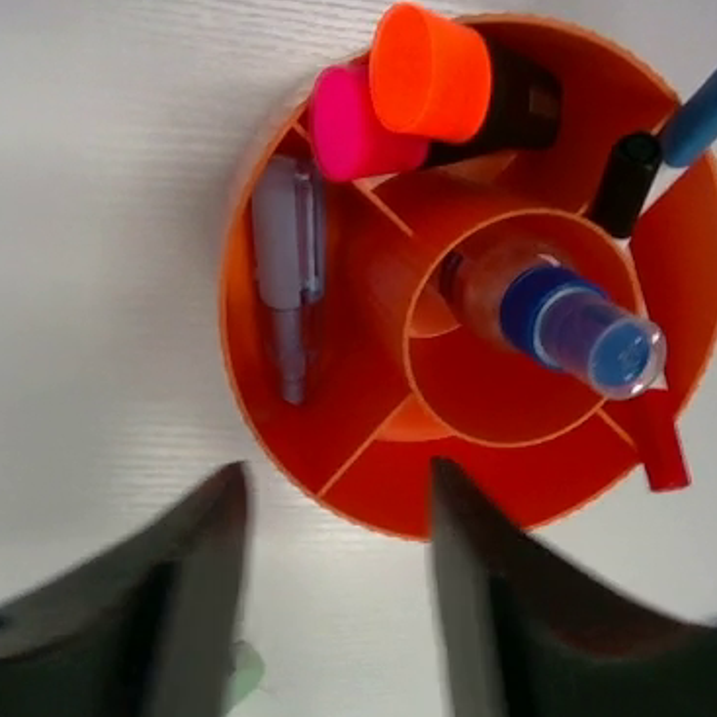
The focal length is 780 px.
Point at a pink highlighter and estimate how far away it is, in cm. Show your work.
Location: (352, 120)
Edges: (356, 66), (375, 176)
Size in the image = sqrt((375 - 356)^2 + (176 - 66)^2) = 112 px
True size: about 2.6 cm
Depth = focal length * true size / size in the image = 780 * 2.6 / 112 = 18.1 cm
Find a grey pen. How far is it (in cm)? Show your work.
Location: (288, 274)
Edges: (289, 157), (289, 401)
Size in the image = 401 - 157 = 244 px
True size: about 8.1 cm
Depth = focal length * true size / size in the image = 780 * 8.1 / 244 = 25.9 cm
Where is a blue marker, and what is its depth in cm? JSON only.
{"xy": [716, 110], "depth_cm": 19.6}
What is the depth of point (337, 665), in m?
0.371
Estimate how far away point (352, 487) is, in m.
0.246
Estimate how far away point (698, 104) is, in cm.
19.9
